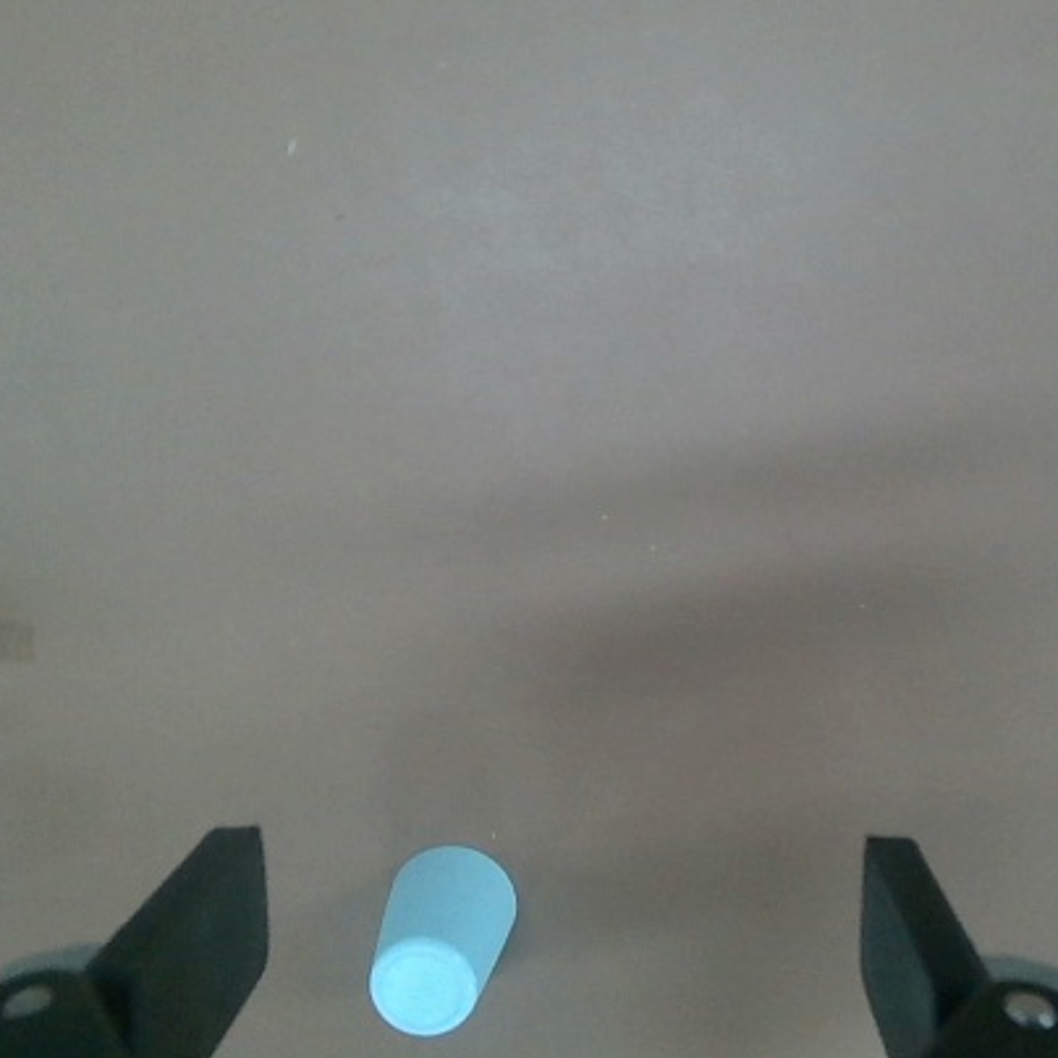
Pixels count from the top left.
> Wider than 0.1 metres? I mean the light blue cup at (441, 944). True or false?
False.
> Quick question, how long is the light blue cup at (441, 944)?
0.102 metres.
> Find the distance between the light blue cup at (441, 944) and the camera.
0.522 metres.
